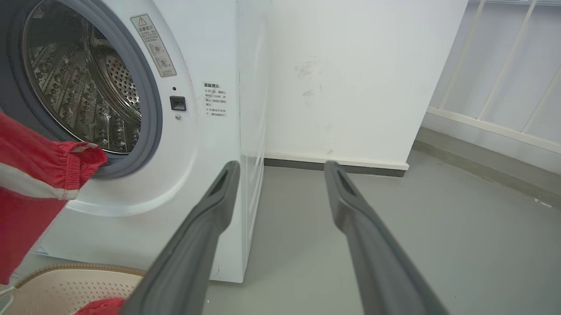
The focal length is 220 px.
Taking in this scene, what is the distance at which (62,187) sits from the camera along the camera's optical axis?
0.943 feet

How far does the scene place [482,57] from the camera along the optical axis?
1134mm

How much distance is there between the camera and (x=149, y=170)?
0.403 m

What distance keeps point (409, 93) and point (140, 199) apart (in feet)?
3.239

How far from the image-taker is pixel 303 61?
2.772 ft

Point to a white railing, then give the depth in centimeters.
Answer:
(495, 87), 112.9 centimeters

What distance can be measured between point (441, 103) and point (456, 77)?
165 mm

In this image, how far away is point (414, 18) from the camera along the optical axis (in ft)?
2.463

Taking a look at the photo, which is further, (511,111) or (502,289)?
(511,111)

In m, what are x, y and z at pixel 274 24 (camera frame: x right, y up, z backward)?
(-0.018, 0.480, -0.786)

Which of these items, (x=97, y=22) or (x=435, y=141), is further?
(x=435, y=141)

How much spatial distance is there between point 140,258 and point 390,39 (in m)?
1.046

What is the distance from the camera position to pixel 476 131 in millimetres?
1291

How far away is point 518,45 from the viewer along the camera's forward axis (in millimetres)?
1010

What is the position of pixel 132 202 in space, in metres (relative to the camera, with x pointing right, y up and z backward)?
(-0.306, -0.099, -0.441)

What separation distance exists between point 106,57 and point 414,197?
4.218ft

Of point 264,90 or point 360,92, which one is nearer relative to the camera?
point 264,90

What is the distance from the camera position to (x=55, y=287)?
421 millimetres
